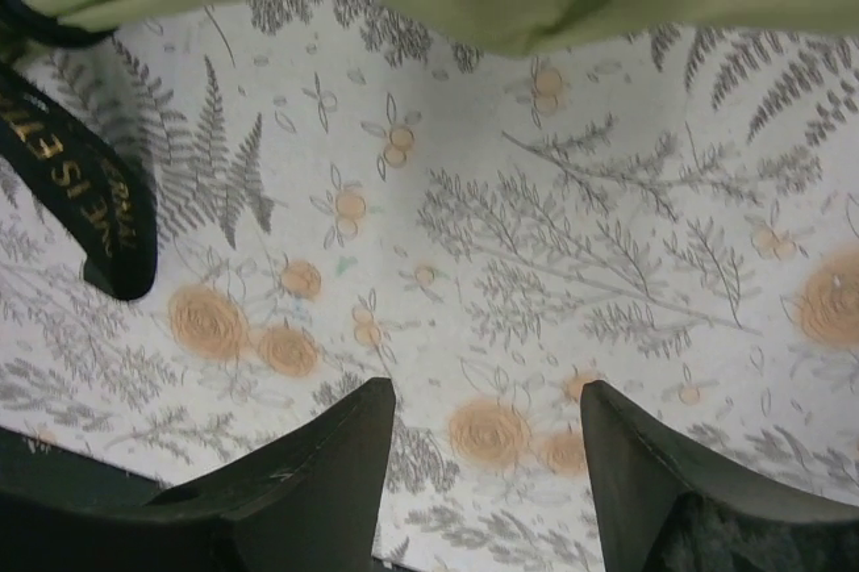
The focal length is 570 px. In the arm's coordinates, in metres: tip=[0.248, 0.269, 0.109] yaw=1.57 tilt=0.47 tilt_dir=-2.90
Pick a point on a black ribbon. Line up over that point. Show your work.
Black ribbon: at (71, 170)
Spot straight below the gripper: (518, 265)
Gap right in the picture ~ -0.158 m
Gap up in the picture ~ 0.046 m
Picture right, in the arm's axes = (cos(yaw), sin(yaw)) = (cos(1.57), sin(1.57)) = (0.001, 1.000)
Picture up, in the arm's axes = (-sin(yaw), cos(yaw)) = (-1.000, 0.001)
Move = gap right * picture right + gap up * picture up = -0.158 * (0.001, 1.000) + 0.046 * (-1.000, 0.001) = (-0.046, -0.158) m
Goal = tip + move = (0.248, 0.269) + (-0.046, -0.158) = (0.202, 0.111) m
Distance to move = sqrt((-0.046)**2 + (-0.158)**2) = 0.165 m
Lined up before moving (within 0.02 m)? 0.165 >= 0.02, so no
